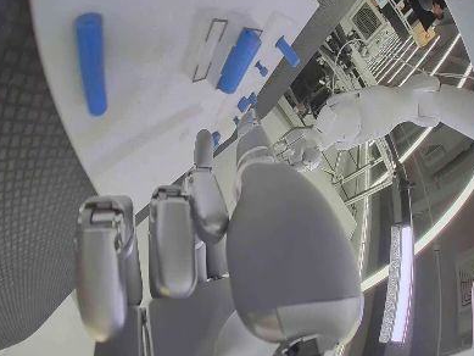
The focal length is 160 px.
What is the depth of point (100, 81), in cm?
6.8
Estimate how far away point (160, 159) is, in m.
0.243
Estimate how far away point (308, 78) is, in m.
1.566
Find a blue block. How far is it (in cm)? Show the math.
Location: (238, 57)
Edge pixels: (222, 89), (255, 31)
Span in the image = √((255 - 222)² + (89 - 31)²) = 67 px
True span ≈ 6.4 cm
Depth = focal length · true span / span in the image = 160 · 6.4 / 67 = 15.3 cm
